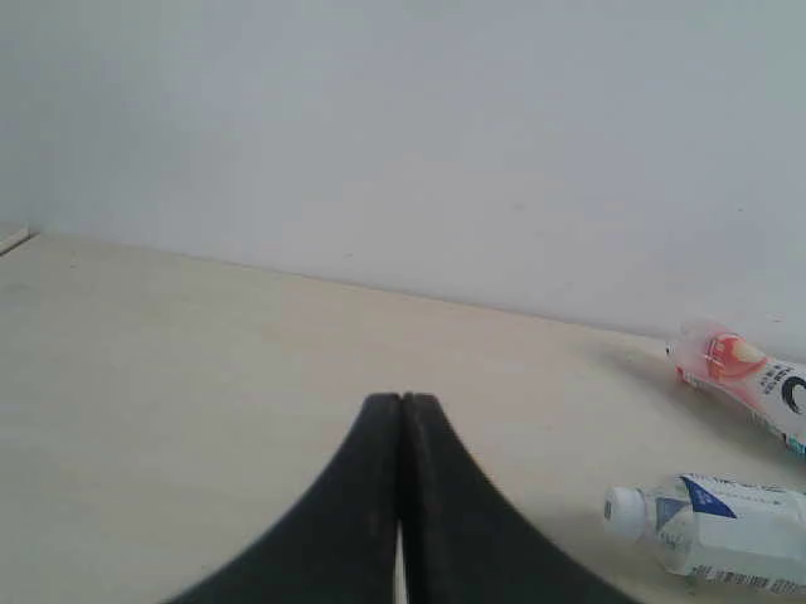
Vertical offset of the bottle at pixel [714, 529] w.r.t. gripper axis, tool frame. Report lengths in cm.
down by 19.8
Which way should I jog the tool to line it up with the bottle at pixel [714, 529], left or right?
right
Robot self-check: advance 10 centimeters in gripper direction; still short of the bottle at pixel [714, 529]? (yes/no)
yes
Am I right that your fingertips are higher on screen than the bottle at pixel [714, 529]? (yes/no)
yes
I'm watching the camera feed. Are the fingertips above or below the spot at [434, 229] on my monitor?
below
